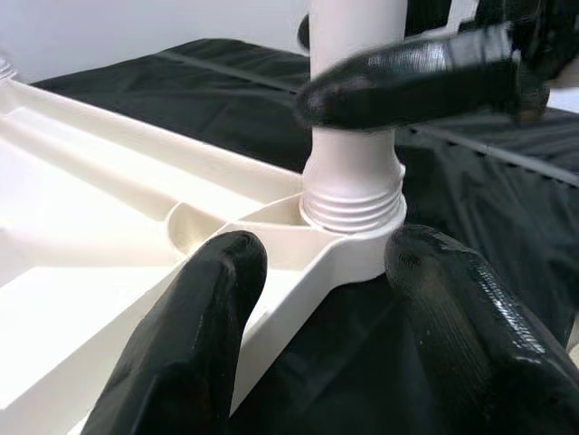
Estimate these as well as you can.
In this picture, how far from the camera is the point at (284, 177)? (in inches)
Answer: Its depth is about 7.6 inches.
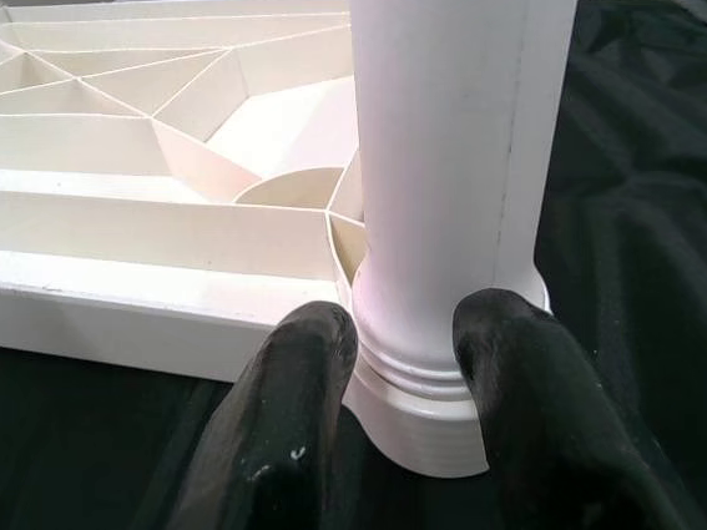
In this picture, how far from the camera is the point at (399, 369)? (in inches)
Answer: Its depth is about 4.4 inches.
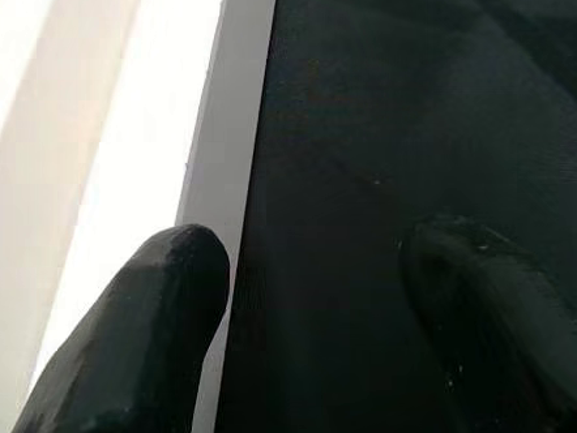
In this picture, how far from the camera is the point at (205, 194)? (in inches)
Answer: Its depth is about 4.9 inches.
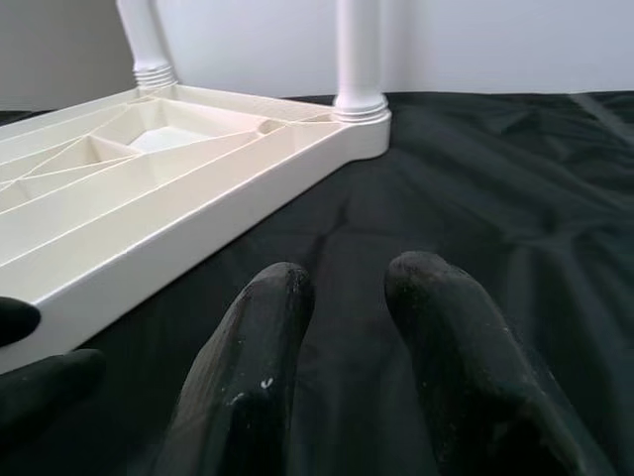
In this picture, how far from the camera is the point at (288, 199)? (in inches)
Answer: Its depth is about 11.7 inches.
